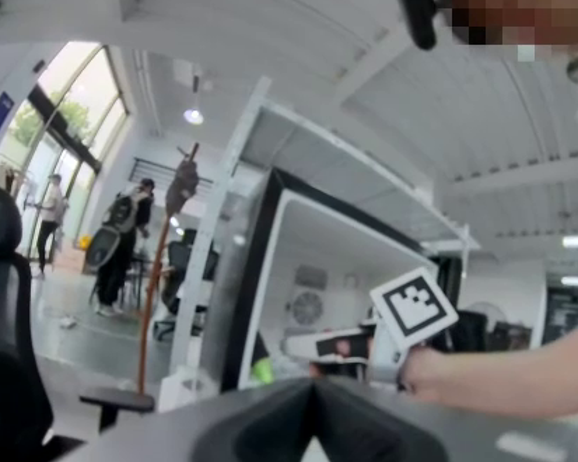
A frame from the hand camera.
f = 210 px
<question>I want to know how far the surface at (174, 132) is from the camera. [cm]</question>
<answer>538.2 cm</answer>
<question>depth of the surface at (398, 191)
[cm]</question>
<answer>122.9 cm</answer>
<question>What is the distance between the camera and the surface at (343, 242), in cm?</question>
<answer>37.9 cm</answer>
